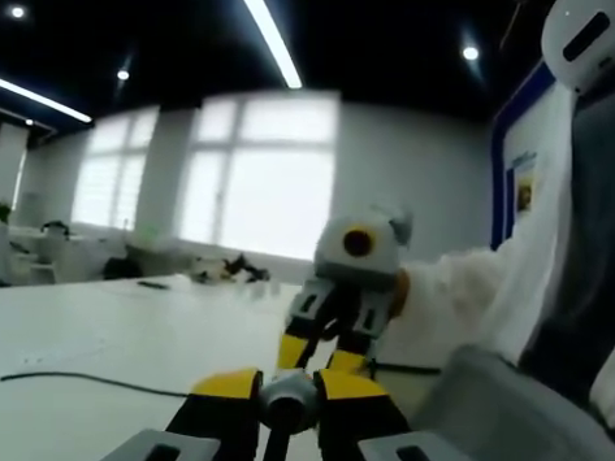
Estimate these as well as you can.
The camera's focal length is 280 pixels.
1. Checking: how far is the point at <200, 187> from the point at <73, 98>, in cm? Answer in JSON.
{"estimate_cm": 270.8}
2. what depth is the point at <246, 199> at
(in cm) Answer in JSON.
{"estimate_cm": 264.4}
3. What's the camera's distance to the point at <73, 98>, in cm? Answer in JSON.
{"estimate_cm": 254.4}
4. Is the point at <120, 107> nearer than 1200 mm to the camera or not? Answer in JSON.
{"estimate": false}
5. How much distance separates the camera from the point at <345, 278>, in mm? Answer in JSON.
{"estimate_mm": 244}
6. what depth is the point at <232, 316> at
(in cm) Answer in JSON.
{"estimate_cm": 100.3}
